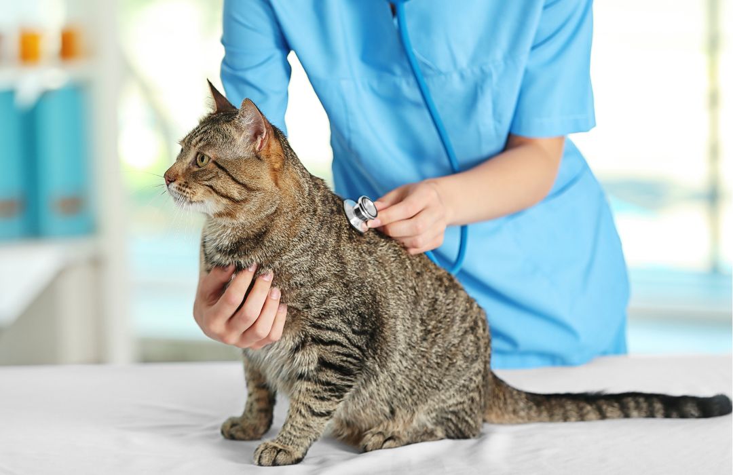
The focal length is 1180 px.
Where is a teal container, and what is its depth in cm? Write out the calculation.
Pixel: (61, 163)
Opposite edges: (61, 89), (62, 235)
Size in pixels = √((62 − 61)² + (235 − 89)²) = 146 px
True size ≈ 31.0 cm
Distance from the camera = focal length × true size / size in pixels = 1180 × 31.0 / 146 = 250.5 cm
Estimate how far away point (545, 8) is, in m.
1.441
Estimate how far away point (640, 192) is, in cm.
277.5
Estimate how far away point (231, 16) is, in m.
1.448
